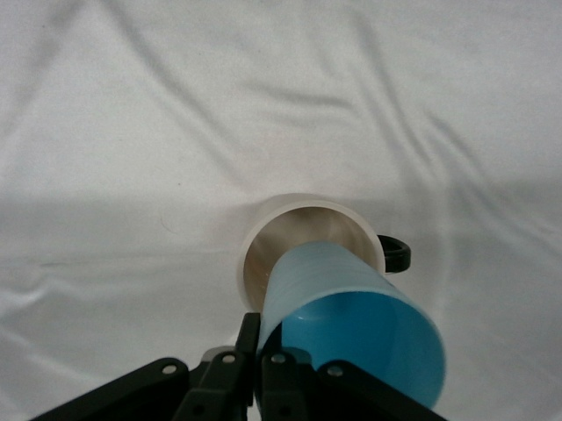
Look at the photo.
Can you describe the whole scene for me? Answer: A black gripper reaches in from the bottom edge, with its fingers at the rim of a light blue cup. The cup is tilted over a white mug with a black handle. Wrinkled white fabric fills the background.
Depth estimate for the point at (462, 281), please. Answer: 0.319 metres.
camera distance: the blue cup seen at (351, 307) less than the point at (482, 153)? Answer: Yes.
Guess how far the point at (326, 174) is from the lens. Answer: 0.292 metres.
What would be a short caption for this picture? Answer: Gripper with blue cup over white mug
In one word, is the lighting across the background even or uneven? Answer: Uneven
